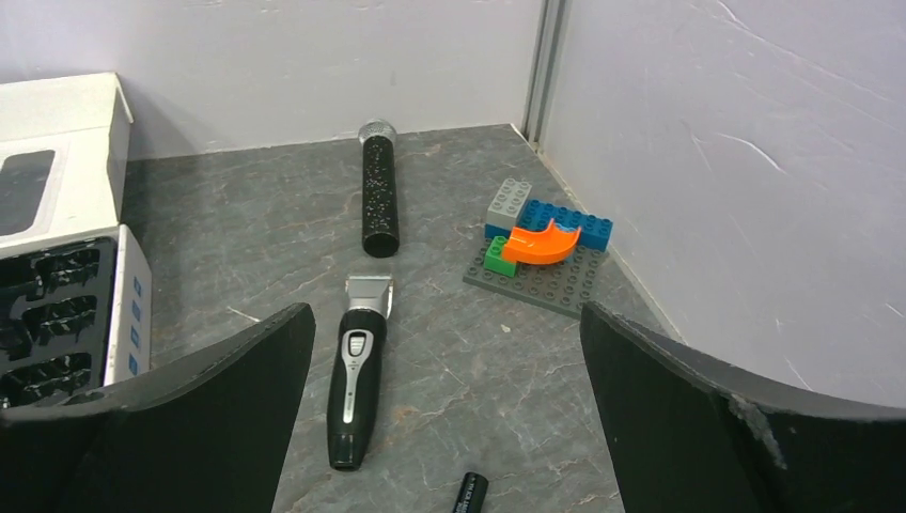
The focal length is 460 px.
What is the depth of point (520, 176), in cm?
61.1
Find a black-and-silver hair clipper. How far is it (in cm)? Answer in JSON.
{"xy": [357, 375], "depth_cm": 34.6}
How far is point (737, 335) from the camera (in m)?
0.405
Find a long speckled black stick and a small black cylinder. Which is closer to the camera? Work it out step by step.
Long speckled black stick: at (379, 191), depth ≈ 51.9 cm
Small black cylinder: at (468, 493), depth ≈ 31.2 cm
Comparison: 31.2 < 51.9
Closer to the camera: small black cylinder
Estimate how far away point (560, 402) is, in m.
0.379
